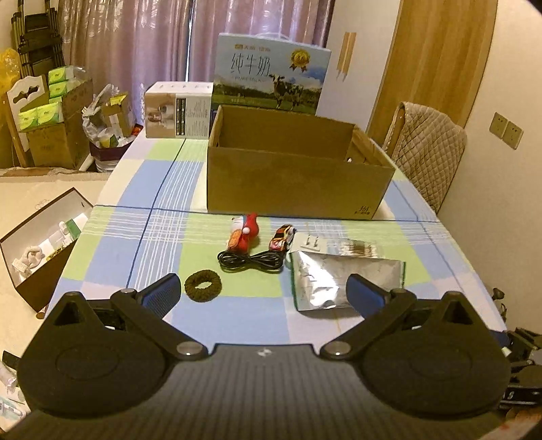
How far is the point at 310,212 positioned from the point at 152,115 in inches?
18.73

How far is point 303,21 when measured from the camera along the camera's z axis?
1.182m

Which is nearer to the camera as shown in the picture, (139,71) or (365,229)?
(365,229)

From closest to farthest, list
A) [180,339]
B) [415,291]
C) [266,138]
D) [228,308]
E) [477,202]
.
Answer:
[180,339] → [228,308] → [415,291] → [266,138] → [477,202]

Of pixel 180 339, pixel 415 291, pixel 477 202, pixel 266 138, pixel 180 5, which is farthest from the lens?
pixel 180 5

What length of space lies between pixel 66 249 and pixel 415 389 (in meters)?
0.735

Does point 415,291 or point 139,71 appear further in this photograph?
point 139,71

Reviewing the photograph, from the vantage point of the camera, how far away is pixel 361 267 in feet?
1.099

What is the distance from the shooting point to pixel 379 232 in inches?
18.93

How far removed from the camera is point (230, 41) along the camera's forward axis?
0.483 metres

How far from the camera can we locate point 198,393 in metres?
0.043

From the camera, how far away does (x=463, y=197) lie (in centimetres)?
87.2

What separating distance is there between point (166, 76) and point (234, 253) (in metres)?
1.530

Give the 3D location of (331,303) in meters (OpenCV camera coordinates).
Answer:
(0.086, 0.114, 0.304)

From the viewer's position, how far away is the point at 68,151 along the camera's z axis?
2.954 ft

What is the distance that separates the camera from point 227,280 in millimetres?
349

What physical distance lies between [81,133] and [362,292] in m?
1.392

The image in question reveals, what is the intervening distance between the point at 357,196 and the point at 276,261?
20.8 centimetres

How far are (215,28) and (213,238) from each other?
1.457 metres

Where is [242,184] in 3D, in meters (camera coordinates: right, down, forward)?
(-0.035, -0.050, 0.417)

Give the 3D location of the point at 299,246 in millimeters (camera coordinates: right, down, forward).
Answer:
(55, 48, 385)

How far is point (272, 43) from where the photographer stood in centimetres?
49.5

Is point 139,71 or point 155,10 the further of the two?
point 139,71
